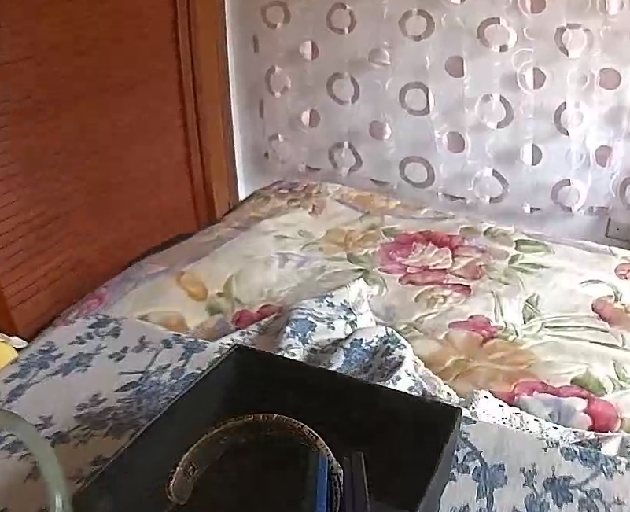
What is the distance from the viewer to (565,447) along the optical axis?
0.786ft

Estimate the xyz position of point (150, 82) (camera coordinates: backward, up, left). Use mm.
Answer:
(-1139, 456, 415)

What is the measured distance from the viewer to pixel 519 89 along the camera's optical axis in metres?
1.743

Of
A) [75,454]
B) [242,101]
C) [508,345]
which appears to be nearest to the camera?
[75,454]

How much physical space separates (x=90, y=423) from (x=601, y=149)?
197.5 cm

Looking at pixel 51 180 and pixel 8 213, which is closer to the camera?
pixel 8 213

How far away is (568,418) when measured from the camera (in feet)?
1.964

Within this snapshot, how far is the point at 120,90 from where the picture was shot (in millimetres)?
1054

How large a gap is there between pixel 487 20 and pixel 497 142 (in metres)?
0.517

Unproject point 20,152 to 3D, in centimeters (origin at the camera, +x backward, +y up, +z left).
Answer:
(-82.9, 23.2, 58.3)

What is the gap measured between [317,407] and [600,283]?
1.005 meters

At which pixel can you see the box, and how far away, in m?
(444,455), 0.181 m

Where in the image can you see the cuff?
[200,455]

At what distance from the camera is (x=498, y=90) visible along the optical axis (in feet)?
5.858

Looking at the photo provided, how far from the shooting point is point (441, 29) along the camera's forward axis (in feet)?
5.848

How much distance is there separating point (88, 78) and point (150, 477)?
101.2 centimetres

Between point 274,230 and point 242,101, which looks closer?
point 274,230

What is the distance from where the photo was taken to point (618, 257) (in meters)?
1.098

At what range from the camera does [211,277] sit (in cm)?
99.0

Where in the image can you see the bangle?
(60, 495)
